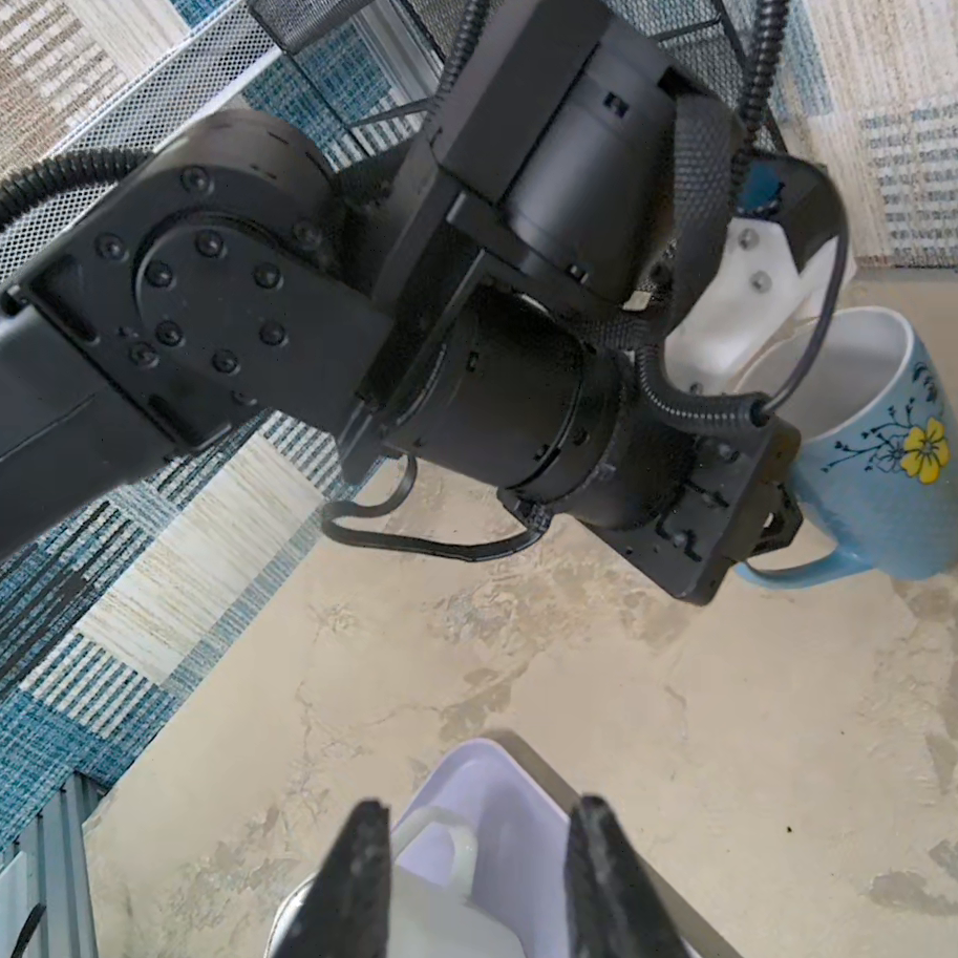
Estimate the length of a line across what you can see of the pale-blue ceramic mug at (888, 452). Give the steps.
Actual size ≈ 10.6 cm
Edges: (846, 577), (925, 347)
Size in the image = √((925 - 846)² + (577 - 347)²) = 243 px
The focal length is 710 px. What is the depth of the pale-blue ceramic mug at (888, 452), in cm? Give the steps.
Distance from the camera = focal length · actual size / size in the image = 710 · 10.6 / 243 = 31.0 cm
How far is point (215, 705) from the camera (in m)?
0.668
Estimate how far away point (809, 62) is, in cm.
47.5
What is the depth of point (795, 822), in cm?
32.5
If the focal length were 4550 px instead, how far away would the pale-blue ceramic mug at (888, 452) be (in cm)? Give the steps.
Distance from the camera = focal length · actual size / size in the image = 4550 · 10.6 / 243 = 198.5 cm
